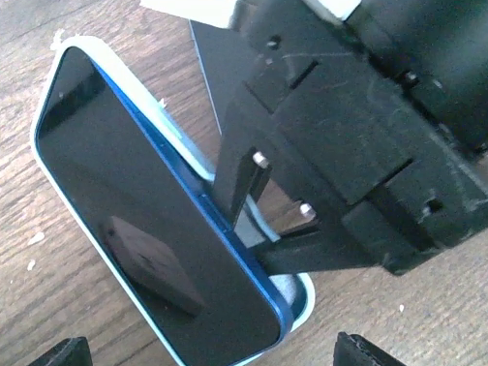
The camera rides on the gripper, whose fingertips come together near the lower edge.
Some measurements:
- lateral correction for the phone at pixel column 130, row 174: left
